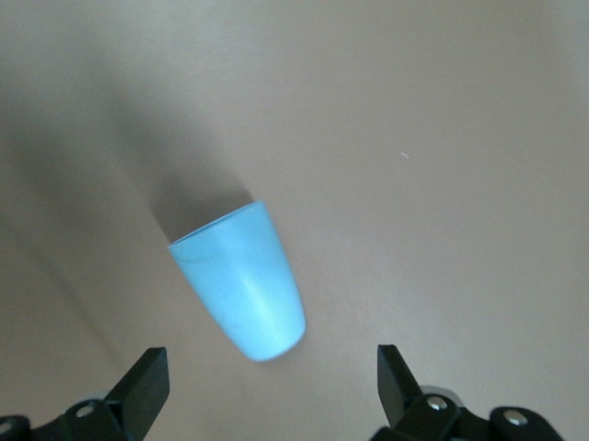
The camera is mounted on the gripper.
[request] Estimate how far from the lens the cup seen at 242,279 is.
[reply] ~24.8 cm
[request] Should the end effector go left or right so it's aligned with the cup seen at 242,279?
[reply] Left
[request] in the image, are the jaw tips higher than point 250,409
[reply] Yes
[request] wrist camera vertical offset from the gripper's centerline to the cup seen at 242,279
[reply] Up: 1.0 cm
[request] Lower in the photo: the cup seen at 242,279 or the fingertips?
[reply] The fingertips
